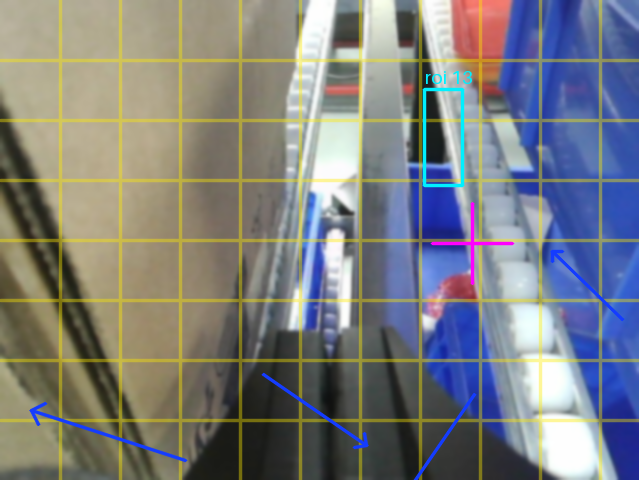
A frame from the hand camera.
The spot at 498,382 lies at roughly 12.2 in from the camera.
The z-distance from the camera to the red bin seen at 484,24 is 23.6 in.
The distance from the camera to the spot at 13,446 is 3.7 in.
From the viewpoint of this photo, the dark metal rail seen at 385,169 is 17.8 in away.
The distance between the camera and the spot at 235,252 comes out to 7.7 in.
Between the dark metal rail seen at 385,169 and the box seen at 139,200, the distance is 14.5 in.
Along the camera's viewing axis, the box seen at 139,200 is 4.0 in out.
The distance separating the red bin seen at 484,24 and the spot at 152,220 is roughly 23.5 in.
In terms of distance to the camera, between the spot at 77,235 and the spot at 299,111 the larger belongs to the spot at 299,111.
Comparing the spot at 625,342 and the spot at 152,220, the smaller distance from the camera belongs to the spot at 152,220.
